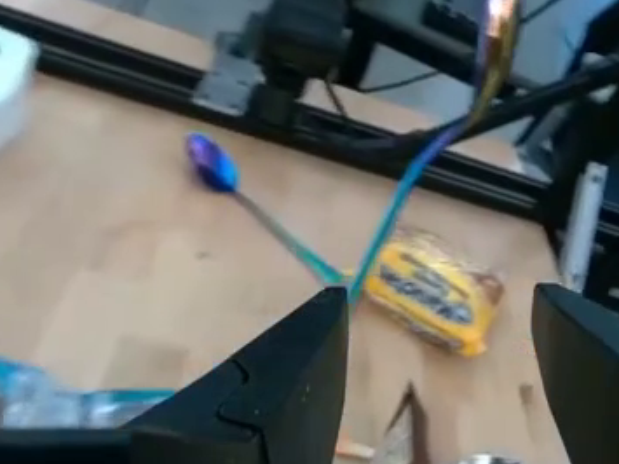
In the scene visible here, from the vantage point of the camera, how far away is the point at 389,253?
512 millimetres

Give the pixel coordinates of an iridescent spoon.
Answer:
[494, 14]

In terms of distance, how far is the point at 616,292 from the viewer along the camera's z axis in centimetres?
73.8

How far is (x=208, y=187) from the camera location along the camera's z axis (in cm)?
55.5

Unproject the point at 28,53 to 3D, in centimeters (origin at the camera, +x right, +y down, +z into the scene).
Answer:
(-22.8, -14.7, 48.8)

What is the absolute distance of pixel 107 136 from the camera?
565 millimetres

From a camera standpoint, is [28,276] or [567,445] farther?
[28,276]

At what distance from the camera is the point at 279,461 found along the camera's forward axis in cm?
6.5

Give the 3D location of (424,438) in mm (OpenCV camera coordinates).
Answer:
(58, 104, 283)

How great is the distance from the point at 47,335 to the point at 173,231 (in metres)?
0.13

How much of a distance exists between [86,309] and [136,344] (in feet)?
0.15

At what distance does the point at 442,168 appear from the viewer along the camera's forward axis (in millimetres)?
690

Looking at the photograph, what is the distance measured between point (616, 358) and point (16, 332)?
0.41 meters

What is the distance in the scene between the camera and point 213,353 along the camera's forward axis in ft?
1.41

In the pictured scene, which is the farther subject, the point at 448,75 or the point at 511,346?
the point at 448,75

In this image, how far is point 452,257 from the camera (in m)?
0.53

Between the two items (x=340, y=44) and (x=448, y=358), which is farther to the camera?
(x=340, y=44)

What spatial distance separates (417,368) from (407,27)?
57.5cm
